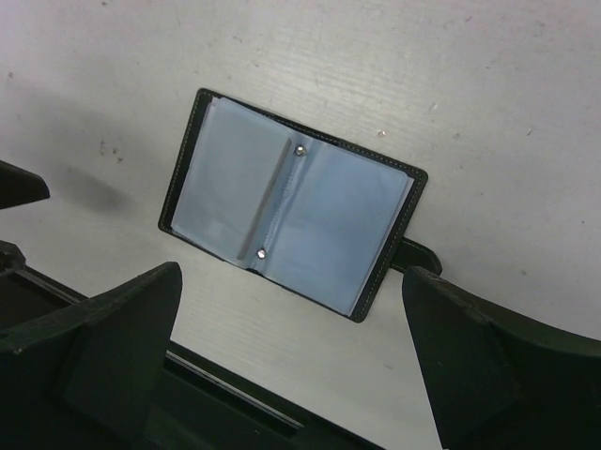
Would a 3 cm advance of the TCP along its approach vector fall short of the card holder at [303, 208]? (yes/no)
yes
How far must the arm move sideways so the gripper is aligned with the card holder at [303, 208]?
right 0.6 cm
